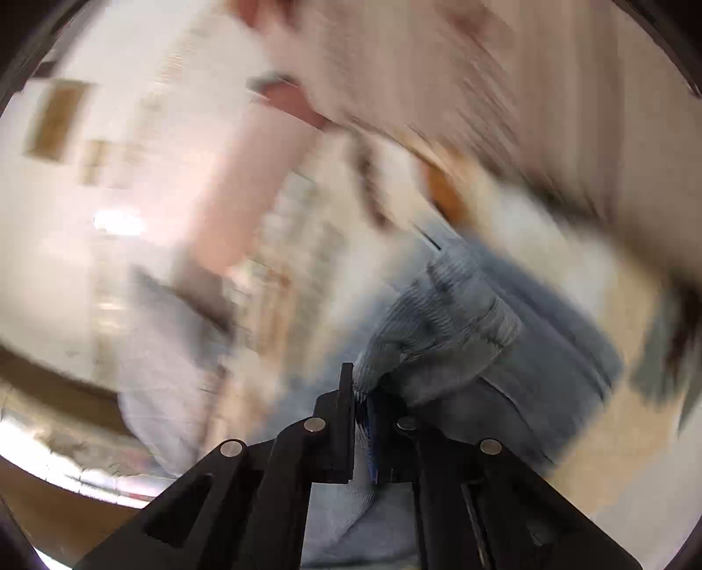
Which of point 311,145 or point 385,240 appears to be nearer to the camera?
point 385,240

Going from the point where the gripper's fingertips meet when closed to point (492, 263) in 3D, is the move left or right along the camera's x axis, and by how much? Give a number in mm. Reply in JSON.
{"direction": "right", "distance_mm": 88}

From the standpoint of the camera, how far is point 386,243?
25.8 centimetres

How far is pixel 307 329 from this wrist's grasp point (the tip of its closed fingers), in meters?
0.220

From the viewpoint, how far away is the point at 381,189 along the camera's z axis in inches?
11.44

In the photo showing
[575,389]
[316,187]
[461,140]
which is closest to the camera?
[575,389]

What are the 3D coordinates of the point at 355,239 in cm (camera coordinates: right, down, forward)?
(0.0, -7.0, 30.6)

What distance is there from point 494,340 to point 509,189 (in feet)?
0.344

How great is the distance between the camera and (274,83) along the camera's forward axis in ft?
1.705

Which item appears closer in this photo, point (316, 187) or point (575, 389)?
point (575, 389)

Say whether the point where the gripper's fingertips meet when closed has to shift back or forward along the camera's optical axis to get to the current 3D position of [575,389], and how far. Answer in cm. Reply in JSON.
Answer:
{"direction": "back", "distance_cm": 3.0}

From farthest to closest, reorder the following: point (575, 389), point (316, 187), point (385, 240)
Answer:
point (316, 187)
point (385, 240)
point (575, 389)

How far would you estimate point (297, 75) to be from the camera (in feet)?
1.516

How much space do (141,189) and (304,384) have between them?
868 mm

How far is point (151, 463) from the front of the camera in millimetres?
739

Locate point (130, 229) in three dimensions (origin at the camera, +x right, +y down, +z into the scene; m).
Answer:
(-0.792, -0.251, 0.680)

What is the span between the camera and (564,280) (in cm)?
11.8

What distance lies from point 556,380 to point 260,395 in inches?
16.13

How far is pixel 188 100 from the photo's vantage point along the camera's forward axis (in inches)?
21.60

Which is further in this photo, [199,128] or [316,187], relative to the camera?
[199,128]

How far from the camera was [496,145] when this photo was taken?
0.142 m

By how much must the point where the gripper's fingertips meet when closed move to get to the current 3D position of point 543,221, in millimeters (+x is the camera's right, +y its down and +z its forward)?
(115, -85, 3)

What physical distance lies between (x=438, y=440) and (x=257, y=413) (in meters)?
0.408

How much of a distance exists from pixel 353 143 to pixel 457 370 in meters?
0.388

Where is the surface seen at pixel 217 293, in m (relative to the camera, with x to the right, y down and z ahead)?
(-0.364, -0.018, 0.652)

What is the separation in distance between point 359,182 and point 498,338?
0.925 feet

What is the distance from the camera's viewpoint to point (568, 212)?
0.117 metres
